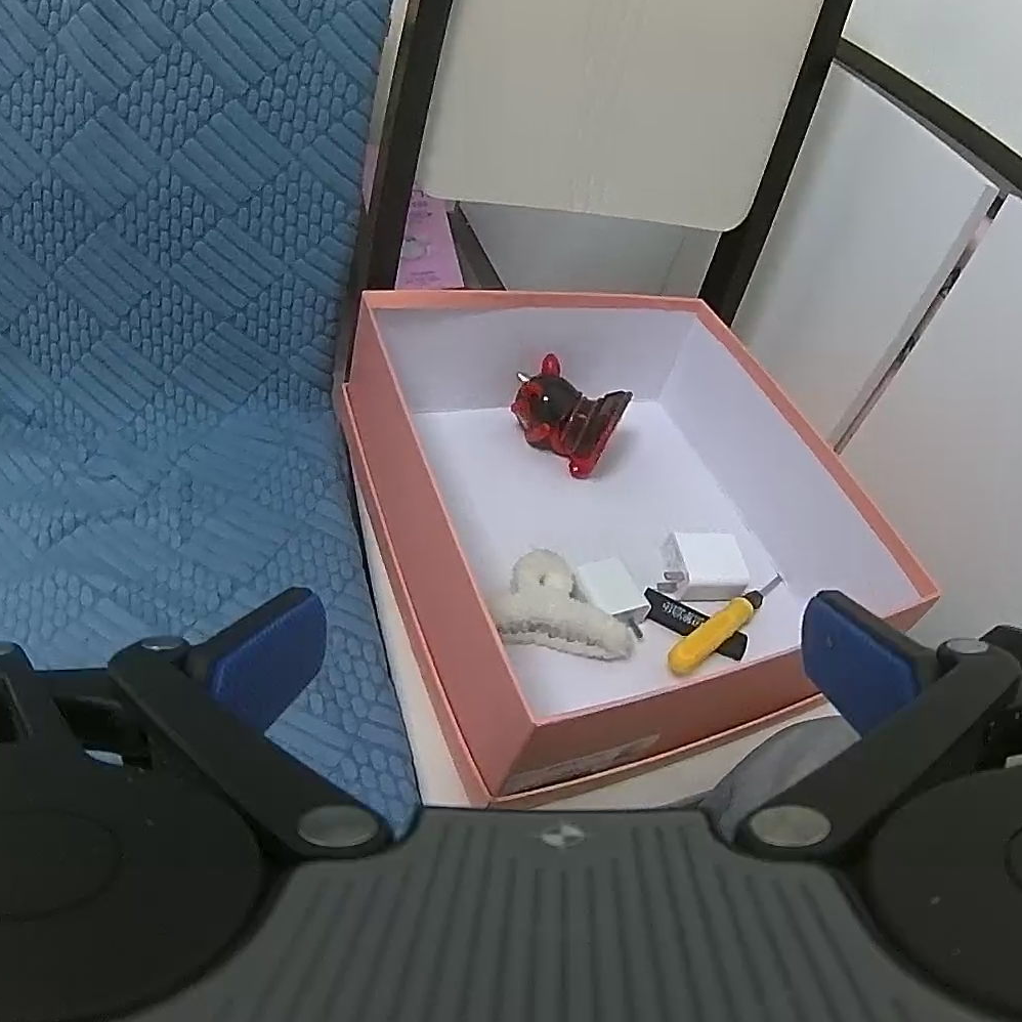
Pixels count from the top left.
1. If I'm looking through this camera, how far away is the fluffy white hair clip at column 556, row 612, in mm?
Its depth is about 475 millimetres.
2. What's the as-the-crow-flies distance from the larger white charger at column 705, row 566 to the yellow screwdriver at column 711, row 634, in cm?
About 6.2 centimetres, straight-line.
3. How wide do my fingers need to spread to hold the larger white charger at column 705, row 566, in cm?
Best guess: 6.2 centimetres.
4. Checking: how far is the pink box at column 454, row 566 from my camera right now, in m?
It's 0.384 metres away.
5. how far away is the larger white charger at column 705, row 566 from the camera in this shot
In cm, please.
The camera is 54.7 centimetres from the larger white charger at column 705, row 566.
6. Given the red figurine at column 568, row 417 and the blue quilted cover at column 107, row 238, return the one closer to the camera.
The blue quilted cover is the nearer one.
